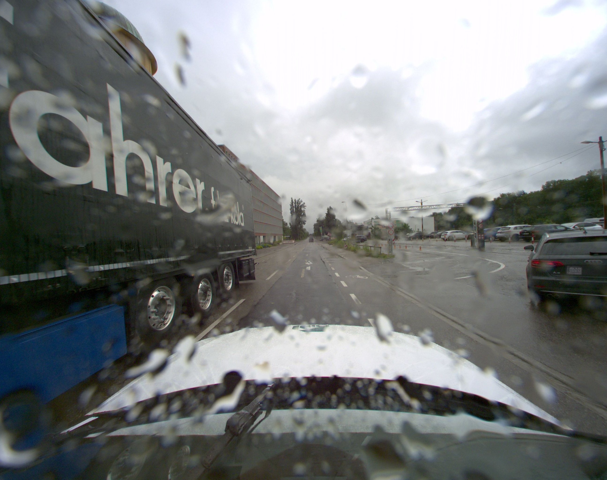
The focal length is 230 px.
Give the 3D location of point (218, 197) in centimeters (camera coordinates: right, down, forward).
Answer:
(-209, -94, 532)

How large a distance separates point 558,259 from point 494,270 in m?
4.77

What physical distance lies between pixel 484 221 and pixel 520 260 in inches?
602

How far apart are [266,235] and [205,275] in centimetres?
7515

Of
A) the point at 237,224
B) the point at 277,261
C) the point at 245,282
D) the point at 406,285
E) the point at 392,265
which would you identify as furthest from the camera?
the point at 277,261

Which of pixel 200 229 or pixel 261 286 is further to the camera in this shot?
pixel 261 286

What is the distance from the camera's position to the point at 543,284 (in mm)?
4244

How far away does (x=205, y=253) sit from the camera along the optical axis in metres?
4.38

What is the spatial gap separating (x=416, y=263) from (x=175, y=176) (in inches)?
437

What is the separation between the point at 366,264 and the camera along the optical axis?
12.6 metres

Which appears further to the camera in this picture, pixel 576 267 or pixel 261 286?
pixel 261 286

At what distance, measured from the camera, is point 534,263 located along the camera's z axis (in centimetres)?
441

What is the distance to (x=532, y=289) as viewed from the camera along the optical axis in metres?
4.38

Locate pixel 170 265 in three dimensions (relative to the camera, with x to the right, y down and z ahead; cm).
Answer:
(-181, 35, 299)

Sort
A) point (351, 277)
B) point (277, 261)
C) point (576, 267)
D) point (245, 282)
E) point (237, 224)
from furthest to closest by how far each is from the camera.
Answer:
1. point (277, 261)
2. point (351, 277)
3. point (245, 282)
4. point (237, 224)
5. point (576, 267)

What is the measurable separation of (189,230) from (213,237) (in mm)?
1180

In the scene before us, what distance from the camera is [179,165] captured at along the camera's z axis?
12.3ft

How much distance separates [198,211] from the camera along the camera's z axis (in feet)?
13.6

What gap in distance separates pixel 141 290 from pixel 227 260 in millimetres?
2764

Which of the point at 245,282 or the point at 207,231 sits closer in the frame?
the point at 207,231

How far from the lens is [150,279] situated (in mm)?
2791

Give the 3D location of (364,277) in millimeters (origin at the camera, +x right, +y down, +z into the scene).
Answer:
(2245, 1510, 8988)

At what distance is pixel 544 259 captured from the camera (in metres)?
4.31
